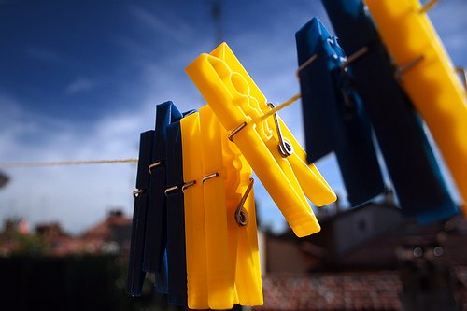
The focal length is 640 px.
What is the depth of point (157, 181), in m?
0.259
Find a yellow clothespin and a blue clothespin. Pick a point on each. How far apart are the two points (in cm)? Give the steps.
Yellow clothespin: pixel (219, 219), depth ≈ 22.9 cm
Blue clothespin: pixel (175, 219), depth ≈ 24.4 cm
Offset across the image ≈ 1.7 cm
Depth offset = 24.4 - 22.9 = 1.5 cm
Straight-line distance = sqrt(offset across the image^2 + depth offset^2) = sqrt(1.7^2 + 1.5^2) = 2.3 cm
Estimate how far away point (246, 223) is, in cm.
23.5
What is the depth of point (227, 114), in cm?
22.6
